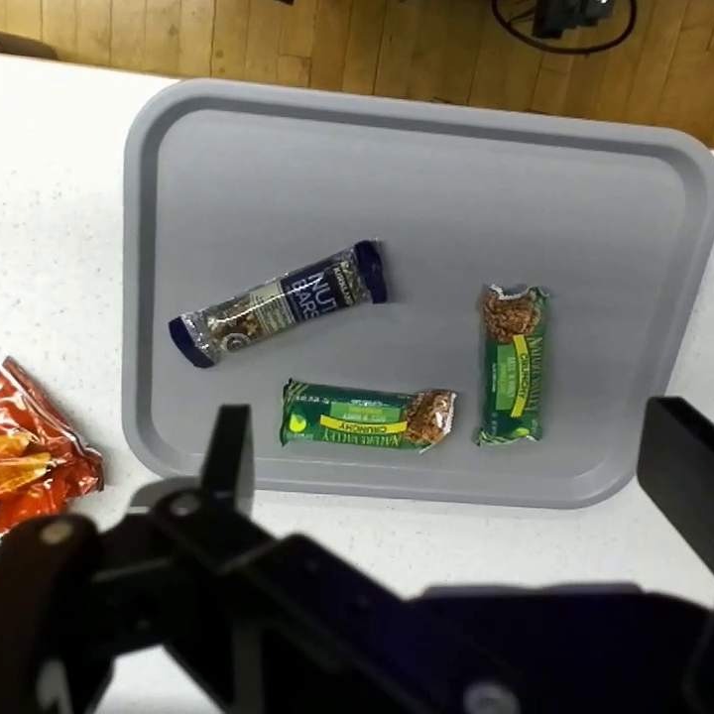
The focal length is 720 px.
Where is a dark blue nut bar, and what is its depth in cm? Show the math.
Position in the image: (285, 301)
Edges: (176, 345), (383, 268)
Size in pixels = sqrt((383 - 176)^2 + (345 - 268)^2) = 221 px
True size: about 16.2 cm
Distance from the camera = focal length * true size / size in pixels = 720 * 16.2 / 221 = 52.8 cm
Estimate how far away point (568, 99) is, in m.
1.344
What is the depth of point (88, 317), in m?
0.538
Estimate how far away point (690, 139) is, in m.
0.495
